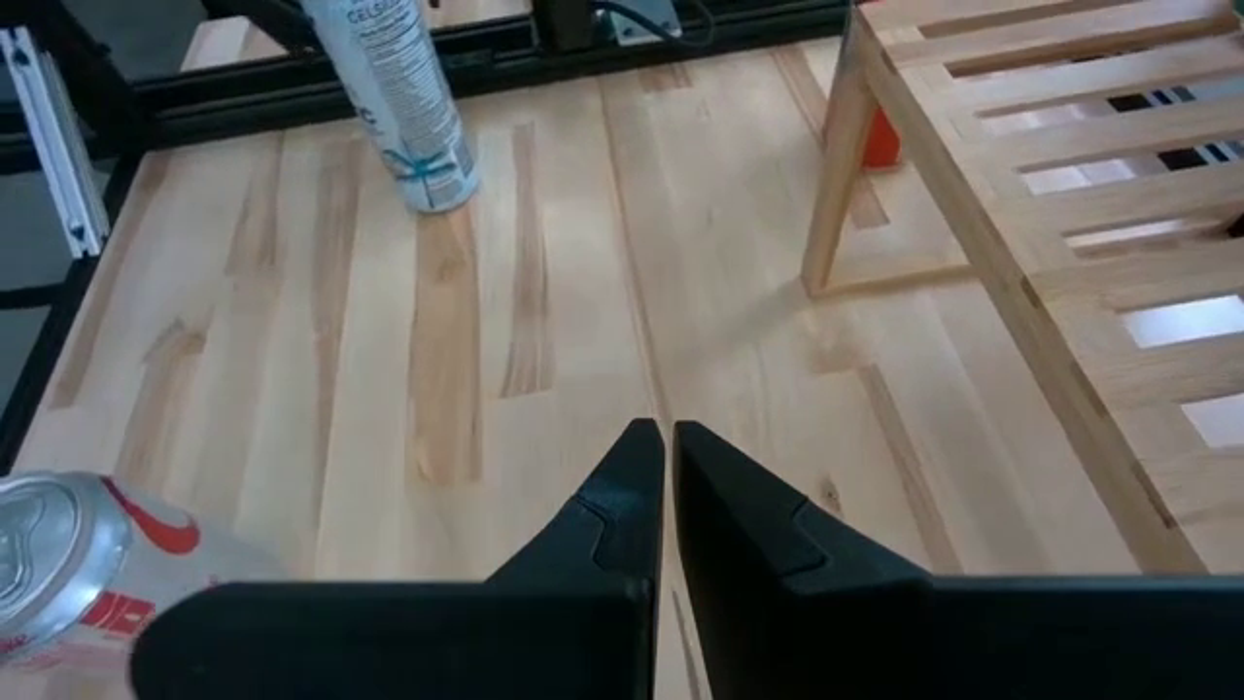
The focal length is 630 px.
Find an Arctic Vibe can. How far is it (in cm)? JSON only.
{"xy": [374, 35], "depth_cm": 32.6}
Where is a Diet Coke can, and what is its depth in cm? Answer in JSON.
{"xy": [109, 555], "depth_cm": 21.1}
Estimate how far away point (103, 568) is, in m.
0.21
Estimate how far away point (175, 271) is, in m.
0.43
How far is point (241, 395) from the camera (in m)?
0.37
